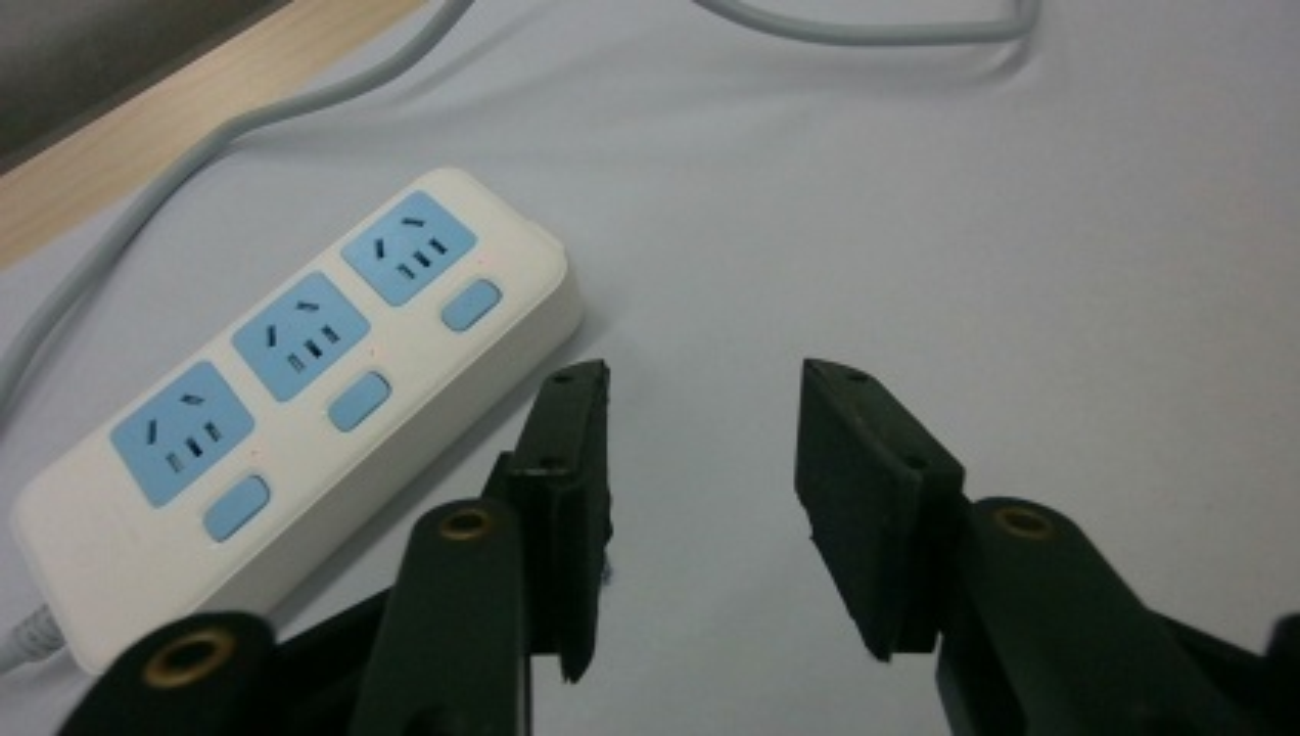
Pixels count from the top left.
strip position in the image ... (289, 400)
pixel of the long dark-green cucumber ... not visible
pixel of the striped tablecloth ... not in the image
